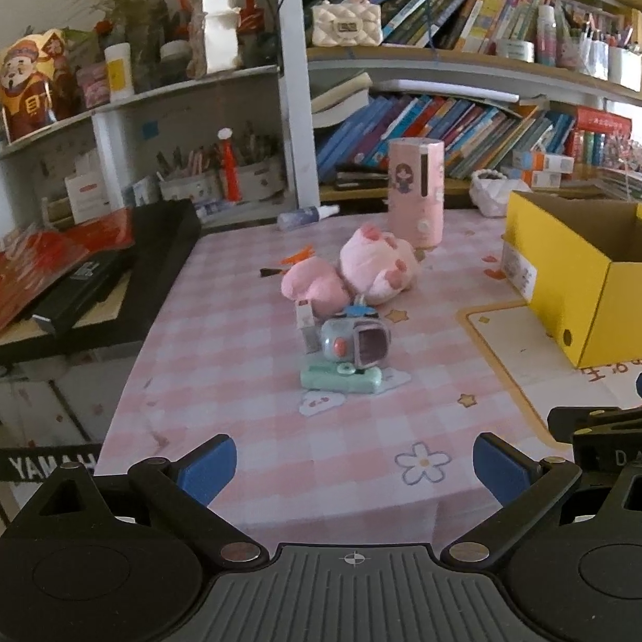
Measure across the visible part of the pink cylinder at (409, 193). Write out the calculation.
Physical size ≈ 8.4 cm
Endpoints: (387, 193), (444, 194)
Size in the image = √((444 − 387)² + (194 − 193)²) = 57 px
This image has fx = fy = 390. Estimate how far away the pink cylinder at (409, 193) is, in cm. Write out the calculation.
Distance = focal length × physical size / size in the image = 390 × 8.4 / 57 = 57.5 cm
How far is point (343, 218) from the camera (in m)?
0.702
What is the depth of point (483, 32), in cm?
59.8
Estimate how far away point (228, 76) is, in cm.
57.8
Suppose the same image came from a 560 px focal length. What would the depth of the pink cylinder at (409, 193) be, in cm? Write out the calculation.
Distance = focal length × physical size / size in the image = 560 × 8.4 / 57 = 82.5 cm
